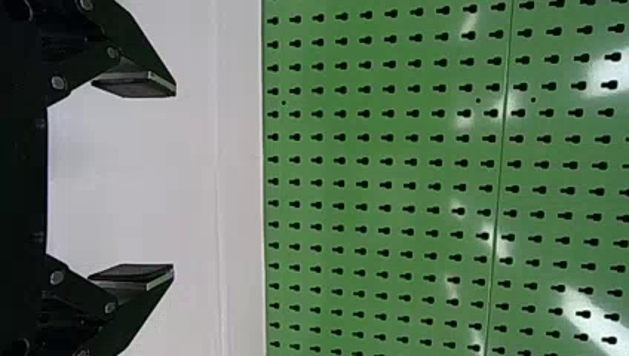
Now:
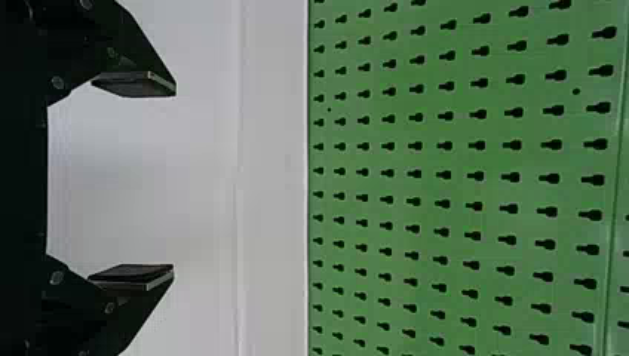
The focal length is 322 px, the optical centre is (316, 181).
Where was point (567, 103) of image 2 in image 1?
[472, 108]
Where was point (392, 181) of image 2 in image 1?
[342, 168]
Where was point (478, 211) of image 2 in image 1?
[412, 189]
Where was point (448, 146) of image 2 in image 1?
[389, 138]
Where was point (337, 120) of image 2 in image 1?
[292, 113]
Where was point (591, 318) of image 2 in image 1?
[485, 259]
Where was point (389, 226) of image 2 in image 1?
[340, 206]
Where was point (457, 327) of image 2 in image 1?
[397, 282]
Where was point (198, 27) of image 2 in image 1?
[185, 16]
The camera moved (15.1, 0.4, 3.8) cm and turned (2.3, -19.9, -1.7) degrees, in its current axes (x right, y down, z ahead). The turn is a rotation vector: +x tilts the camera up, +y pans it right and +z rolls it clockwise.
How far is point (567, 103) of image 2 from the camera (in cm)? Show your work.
Match in image 1: (472, 108)
Lens distortion: small
With the camera's turn undone = (472, 108) rotated by (-2.3, 19.9, 1.7) degrees = (647, 110)
Disparity in x = 647 - 567 = 80 px
Pixels from centre = 647 - 316 = 331 px
Depth = (focal length × move right - pixels from centre × move ahead) / disparity = (322 × 15.1 - 331 × 3.8) / 80 = (4862.2 - 1257.8) / 80 = 3604.4 / 80 = 45.1 cm
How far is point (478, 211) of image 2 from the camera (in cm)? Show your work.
Match in image 1: (412, 189)
Lens distortion: small
With the camera's turn undone = (412, 189) rotated by (-2.3, 19.9, 1.7) degrees = (554, 210)
Disparity in x = 554 - 478 = 76 px
Pixels from centre = 554 - 316 = 238 px
Depth = (focal length × move right - pixels from centre × move ahead) / disparity = (322 × 15.1 - 238 × 3.8) / 76 = (4862.2 - 904.4) / 76 = 3957.8 / 76 = 52.1 cm
